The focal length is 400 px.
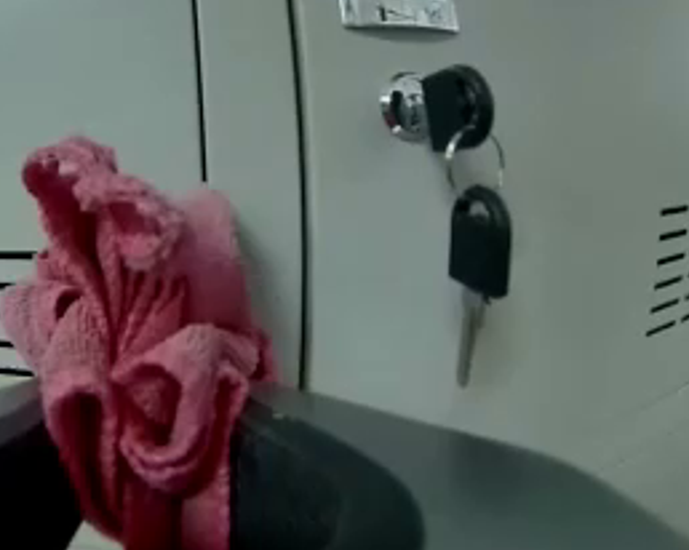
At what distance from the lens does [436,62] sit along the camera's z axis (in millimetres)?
133

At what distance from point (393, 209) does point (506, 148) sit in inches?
1.93

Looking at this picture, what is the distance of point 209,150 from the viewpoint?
4.45 inches

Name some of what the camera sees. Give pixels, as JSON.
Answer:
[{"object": "crumpled red terry cloth", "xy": [132, 361]}]

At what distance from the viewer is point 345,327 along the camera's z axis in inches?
5.60

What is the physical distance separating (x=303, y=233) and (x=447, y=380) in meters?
0.079

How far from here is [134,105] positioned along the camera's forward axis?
10.2cm

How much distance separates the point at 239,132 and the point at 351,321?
0.072 m

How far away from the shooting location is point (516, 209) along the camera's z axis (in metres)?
0.156

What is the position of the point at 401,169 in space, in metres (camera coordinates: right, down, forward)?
(0.019, -0.033, 0.136)

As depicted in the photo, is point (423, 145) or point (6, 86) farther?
point (423, 145)

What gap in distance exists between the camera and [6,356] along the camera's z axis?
0.349 feet

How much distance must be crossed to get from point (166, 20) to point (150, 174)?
0.164 feet

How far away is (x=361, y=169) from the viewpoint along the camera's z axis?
131 mm

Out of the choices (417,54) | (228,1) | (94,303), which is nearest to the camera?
(94,303)

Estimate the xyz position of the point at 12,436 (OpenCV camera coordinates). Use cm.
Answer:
(-6.0, 3.7, 6.1)

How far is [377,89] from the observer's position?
5.01 inches

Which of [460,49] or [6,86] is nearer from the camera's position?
[6,86]
